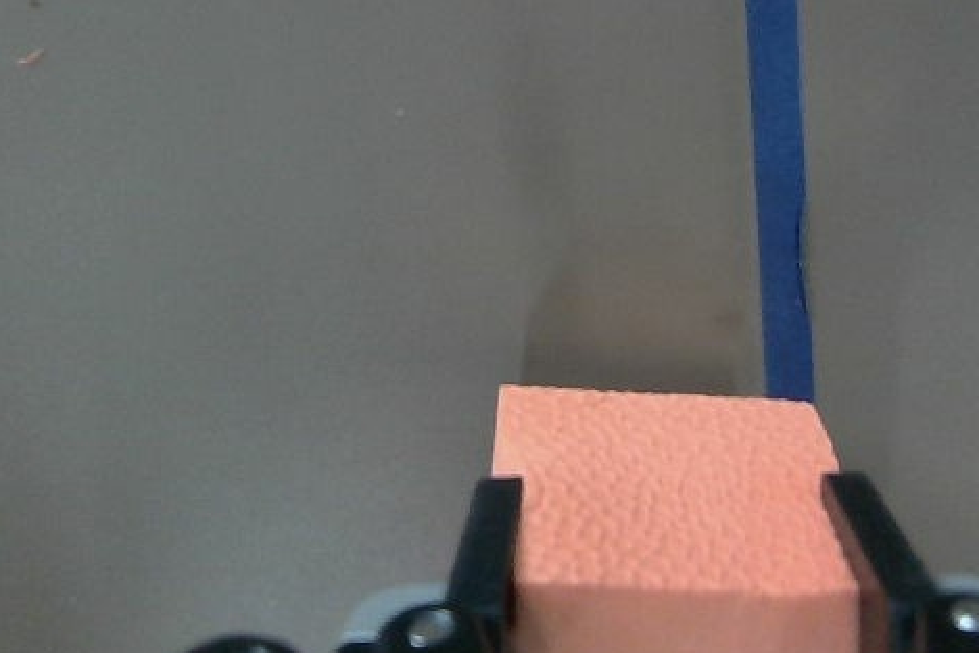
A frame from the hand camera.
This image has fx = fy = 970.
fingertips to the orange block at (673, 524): 0.021 m
